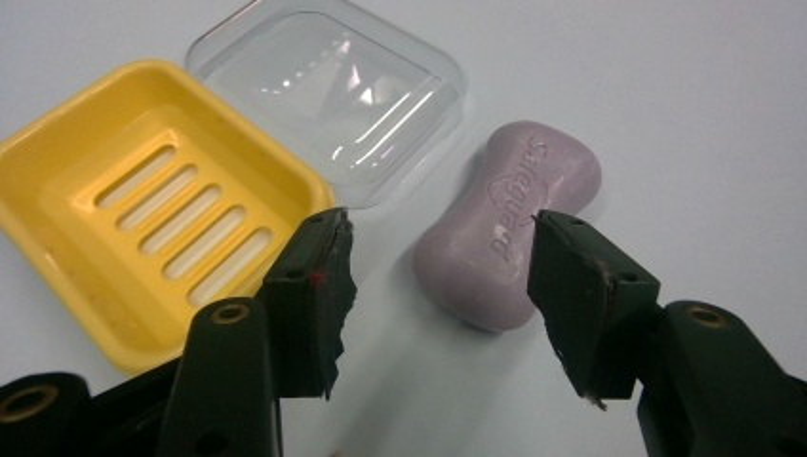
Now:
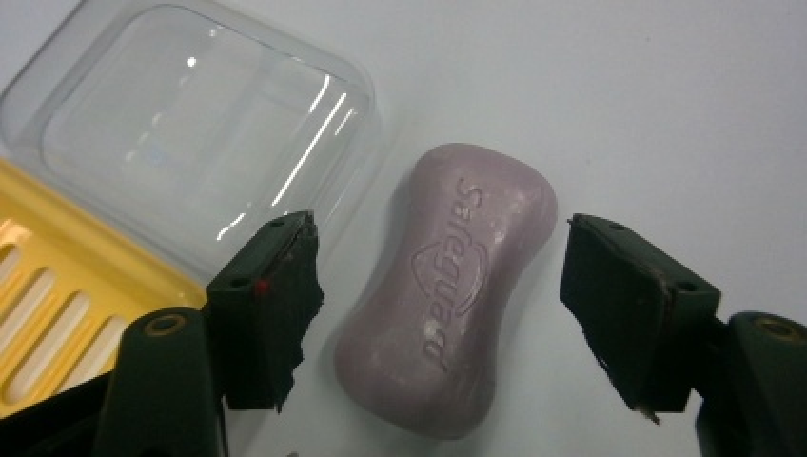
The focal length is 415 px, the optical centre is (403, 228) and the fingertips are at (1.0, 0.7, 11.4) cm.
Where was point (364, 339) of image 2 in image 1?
[446, 232]
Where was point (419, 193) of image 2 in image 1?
[497, 145]
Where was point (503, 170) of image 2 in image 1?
[563, 139]
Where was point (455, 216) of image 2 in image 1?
[525, 160]
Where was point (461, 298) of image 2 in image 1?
[525, 214]
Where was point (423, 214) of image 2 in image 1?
[500, 157]
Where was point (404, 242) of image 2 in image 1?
[484, 173]
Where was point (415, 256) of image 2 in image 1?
[492, 182]
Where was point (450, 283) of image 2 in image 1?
[516, 203]
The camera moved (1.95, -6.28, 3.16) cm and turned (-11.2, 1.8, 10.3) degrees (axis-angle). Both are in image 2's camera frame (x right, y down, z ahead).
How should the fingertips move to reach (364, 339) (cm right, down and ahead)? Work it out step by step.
In image 1: (446, 232)
Lens distortion: small
Corrected for the turn = (446, 232) rotated by (11.2, -1.8, -10.3) degrees = (426, 144)
Disparity in y = 144 - 339 = -195 px
Pixels from centre = 144 - 228 = -84 px
Depth = (focal length · move down - pixels from centre · move ahead) / disparity = (415 · (-6.28) - (-84) · 3.16) / (-195) = (-2606.2 - (-265.44)) / (-195) = -2340.76 / (-195) = 12.0 cm
Right of the camera = (x - centre x) · depth / focal length = (364 - 403) · 12.0 / 415 = -1.1 cm
Down from the camera = (y - centre y) · depth / focal length = (339 - 228) · 12.0 / 415 = 3.2 cm
Offset = (right, down, depth) - fingertips = (-1.1, 3.2, 12.0) - (1.0, 0.7, 11.4) = (-2.1, 2.5, 0.6) cm
Between the fingers? no
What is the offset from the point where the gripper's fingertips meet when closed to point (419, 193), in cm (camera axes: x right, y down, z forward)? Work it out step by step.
In image 1: (497, 145)
Lens distortion: small
Corrected for the turn = (497, 145) rotated by (11.2, -1.8, -10.3) degrees = (464, 42)
Disparity in y = 42 - 193 = -151 px
Pixels from centre = 42 - 228 = -186 px
Depth = (focal length · move down - pixels from centre · move ahead) / disparity = (415 · (-6.28) - (-186) · 3.16) / (-151) = (-2606.2 - (-587.76)) / (-151) = -2018.44 / (-151) = 13.4 cm
Right of the camera = (x - centre x) · depth / focal length = (419 - 403) · 13.4 / 415 = 0.5 cm
Down from the camera = (y - centre y) · depth / focal length = (193 - 228) · 13.4 / 415 = -1.1 cm
Offset = (right, down, depth) - fingertips = (0.5, -1.1, 13.4) - (1.0, 0.7, 11.4) = (-0.5, -1.8, 2.0) cm
Between the fingers? no
